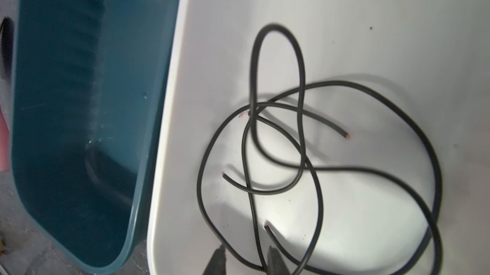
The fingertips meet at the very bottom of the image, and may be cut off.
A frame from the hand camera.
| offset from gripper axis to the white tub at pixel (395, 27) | right 9.0 centimeters and up 8.9 centimeters |
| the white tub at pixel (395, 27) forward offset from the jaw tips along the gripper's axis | 7.5 centimeters |
